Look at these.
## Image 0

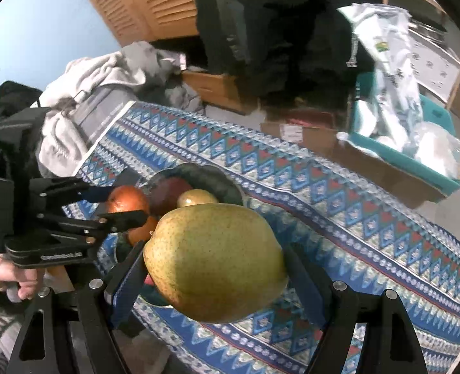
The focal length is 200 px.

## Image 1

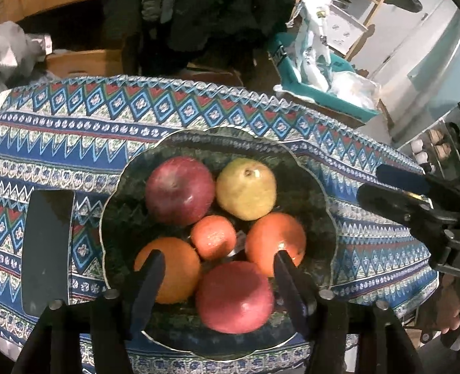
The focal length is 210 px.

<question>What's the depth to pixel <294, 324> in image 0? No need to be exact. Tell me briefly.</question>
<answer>Somewhere near 23 cm.</answer>
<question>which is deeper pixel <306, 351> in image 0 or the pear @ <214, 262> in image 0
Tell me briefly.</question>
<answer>pixel <306, 351> in image 0</answer>
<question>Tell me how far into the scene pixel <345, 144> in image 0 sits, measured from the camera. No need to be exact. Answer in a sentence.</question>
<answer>It's about 40 cm away.</answer>
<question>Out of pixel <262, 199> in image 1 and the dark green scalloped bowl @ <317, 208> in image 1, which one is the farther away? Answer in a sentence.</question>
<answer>The dark green scalloped bowl @ <317, 208> in image 1 is farther.</answer>
